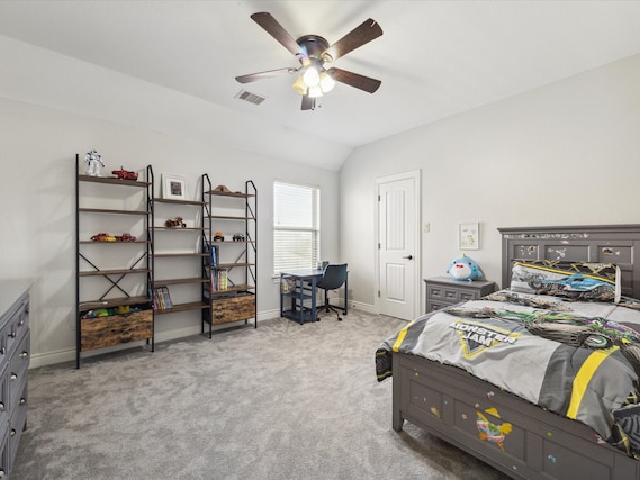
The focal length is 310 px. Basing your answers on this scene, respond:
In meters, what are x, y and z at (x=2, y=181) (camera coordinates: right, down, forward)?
(-2.92, -0.54, 2.92)

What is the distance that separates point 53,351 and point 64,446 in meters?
1.70

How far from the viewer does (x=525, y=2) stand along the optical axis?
81.8 inches

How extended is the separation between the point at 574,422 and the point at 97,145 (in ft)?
14.5

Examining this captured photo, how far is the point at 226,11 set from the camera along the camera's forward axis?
7.24 feet

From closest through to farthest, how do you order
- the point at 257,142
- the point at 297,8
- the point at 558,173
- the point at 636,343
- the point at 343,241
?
the point at 636,343, the point at 297,8, the point at 558,173, the point at 257,142, the point at 343,241

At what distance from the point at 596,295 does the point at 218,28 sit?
12.0ft

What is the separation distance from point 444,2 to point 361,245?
12.0 feet

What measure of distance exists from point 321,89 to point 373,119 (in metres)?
1.73

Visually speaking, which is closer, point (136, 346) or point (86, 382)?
point (86, 382)

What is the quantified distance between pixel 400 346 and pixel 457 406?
429 mm

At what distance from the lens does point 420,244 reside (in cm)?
440

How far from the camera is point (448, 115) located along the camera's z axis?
157 inches

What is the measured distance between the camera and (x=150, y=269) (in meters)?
3.62

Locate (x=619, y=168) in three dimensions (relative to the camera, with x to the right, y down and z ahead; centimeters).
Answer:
(277, -67, 276)

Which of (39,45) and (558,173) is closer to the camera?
(39,45)

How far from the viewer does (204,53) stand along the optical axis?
8.88ft

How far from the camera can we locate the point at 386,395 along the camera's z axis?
8.06 feet

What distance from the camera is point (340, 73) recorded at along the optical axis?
253 cm

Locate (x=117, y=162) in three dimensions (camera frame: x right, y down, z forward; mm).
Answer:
(-2248, -864, 3484)

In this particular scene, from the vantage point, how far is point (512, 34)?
2394 mm

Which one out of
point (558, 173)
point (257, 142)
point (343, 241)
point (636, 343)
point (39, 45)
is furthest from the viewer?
point (343, 241)

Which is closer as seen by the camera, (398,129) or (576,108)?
(576,108)
